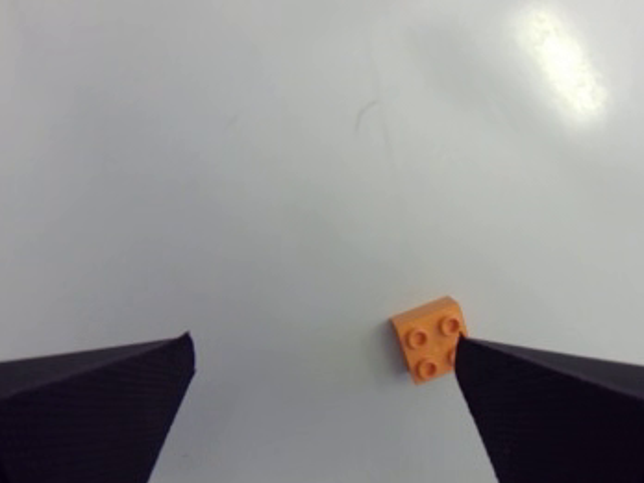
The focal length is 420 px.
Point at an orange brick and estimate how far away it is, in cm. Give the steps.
Pixel: (428, 326)
Edge pixels: (403, 351), (465, 327)
Size in pixels = sqrt((465 - 403)^2 + (351 - 327)^2) = 66 px
Real size ≈ 3.1 cm
Depth = focal length * real size / size in pixels = 420 * 3.1 / 66 = 19.7 cm
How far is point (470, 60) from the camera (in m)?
0.194
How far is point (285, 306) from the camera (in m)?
0.204
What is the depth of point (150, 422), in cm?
8.2
